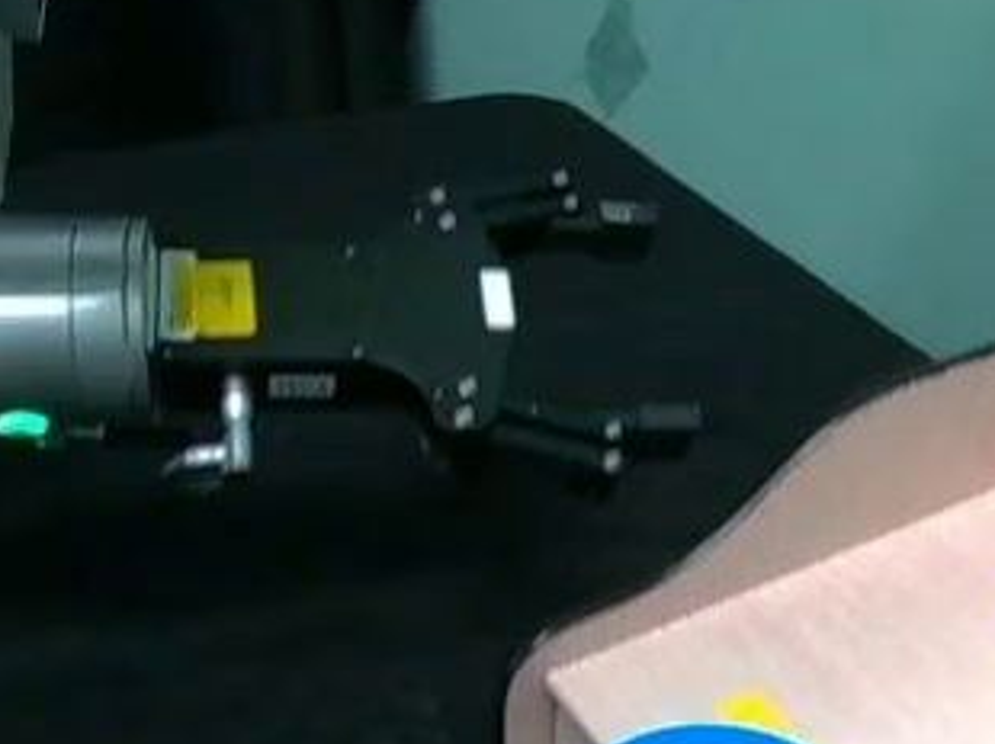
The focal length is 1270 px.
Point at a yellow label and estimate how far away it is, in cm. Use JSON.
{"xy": [216, 290], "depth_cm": 34.3}
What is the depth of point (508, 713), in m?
0.32
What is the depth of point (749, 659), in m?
0.33
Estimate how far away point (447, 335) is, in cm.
35.2
